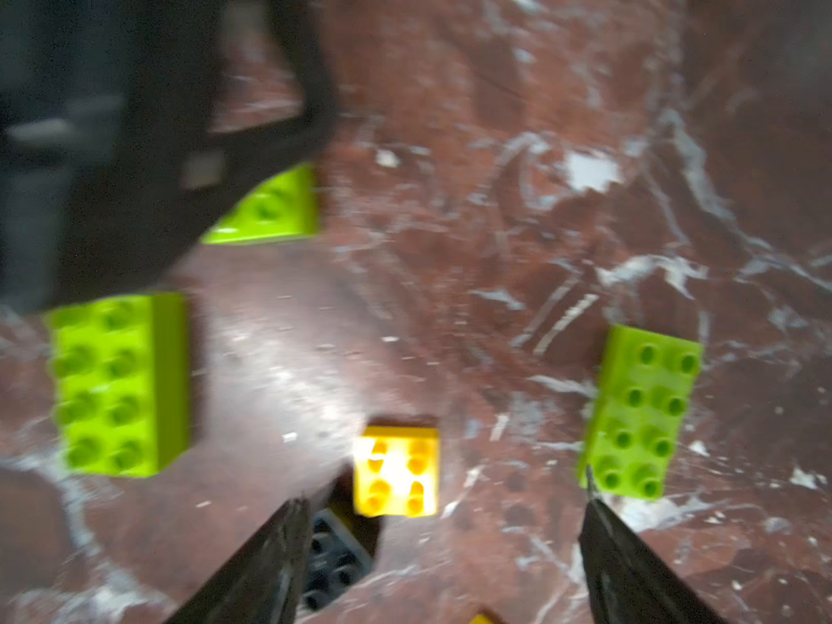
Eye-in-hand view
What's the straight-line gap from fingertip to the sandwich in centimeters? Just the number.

Not visible

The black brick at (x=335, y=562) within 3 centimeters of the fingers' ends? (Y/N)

N

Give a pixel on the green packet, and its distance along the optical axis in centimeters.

Not visible

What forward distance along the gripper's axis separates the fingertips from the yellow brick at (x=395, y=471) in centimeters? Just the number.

3.7

